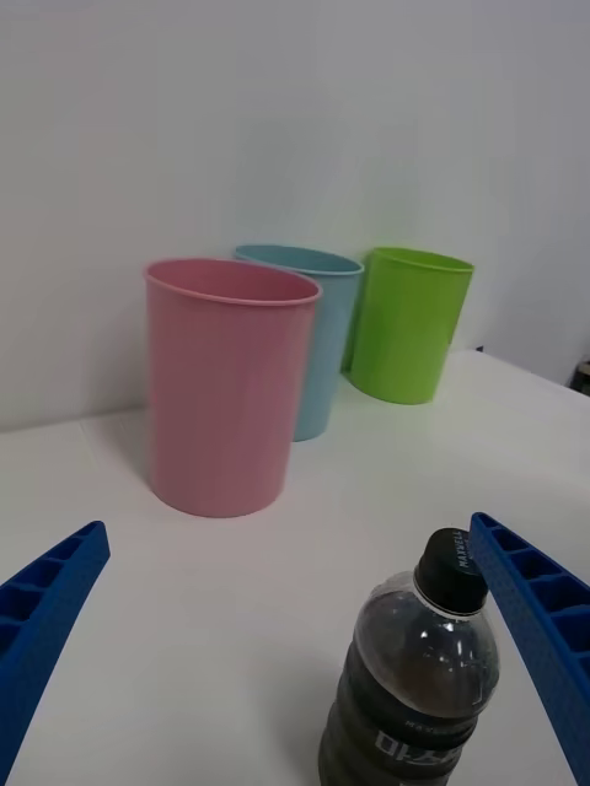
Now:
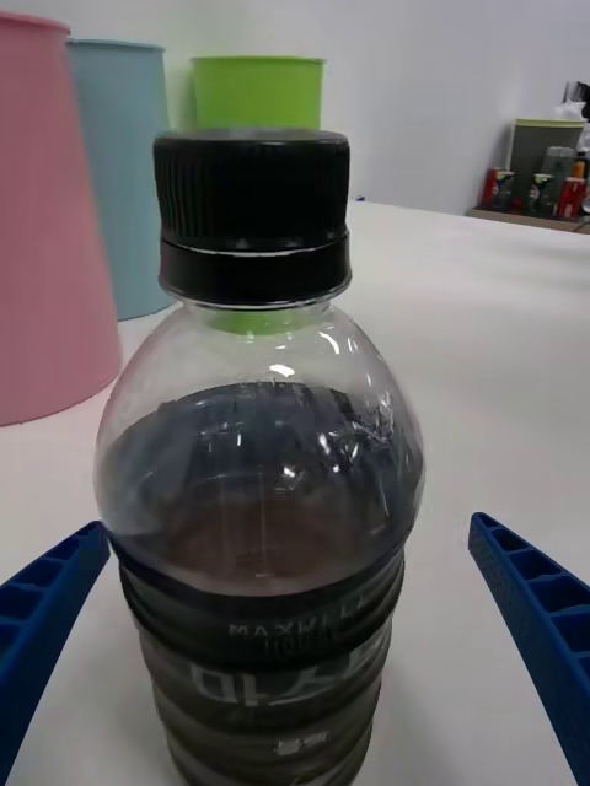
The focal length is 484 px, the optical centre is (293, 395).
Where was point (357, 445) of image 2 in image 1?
[475, 667]
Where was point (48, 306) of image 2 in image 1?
[260, 450]
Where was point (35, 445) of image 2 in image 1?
[226, 537]
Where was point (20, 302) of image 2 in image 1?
[246, 447]
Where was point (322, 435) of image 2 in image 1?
[463, 659]
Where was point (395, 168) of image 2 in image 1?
[514, 326]
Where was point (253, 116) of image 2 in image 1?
[410, 302]
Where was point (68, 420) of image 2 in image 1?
[246, 523]
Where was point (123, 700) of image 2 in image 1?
[289, 736]
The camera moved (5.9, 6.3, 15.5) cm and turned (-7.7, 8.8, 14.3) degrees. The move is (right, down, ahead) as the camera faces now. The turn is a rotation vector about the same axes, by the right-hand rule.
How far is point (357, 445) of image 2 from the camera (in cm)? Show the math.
Same point in image 1: (475, 667)
Lens distortion: small
Corrected for the turn = (475, 667) rotated by (7.7, -8.8, -14.3) degrees = (434, 538)
Shift in y = 538 - 445 = 93 px
Pixels from centre = 538 - 395 = 143 px
Depth = (focal length · move down - pixels from centre · move ahead) / shift = (484 · 6.3 - 143 · 15.5) / 93 = (3049.2 - 2216.5) / 93 = 832.7 / 93 = 9.0 cm
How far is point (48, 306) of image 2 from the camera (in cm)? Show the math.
Same point in image 1: (260, 450)
Lens distortion: small
Corrected for the turn = (260, 450) rotated by (7.7, -8.8, -14.3) degrees = (192, 402)
Shift in x = 192 - 48 = 144 px
Pixels from centre = 192 - 293 = -101 px
Depth = (focal length · move right - pixels from centre · move ahead) / shift = (484 · 5.9 - (-101) · 15.5) / 144 = (2855.6 - (-1565.5)) / 144 = 4421.1 / 144 = 30.7 cm
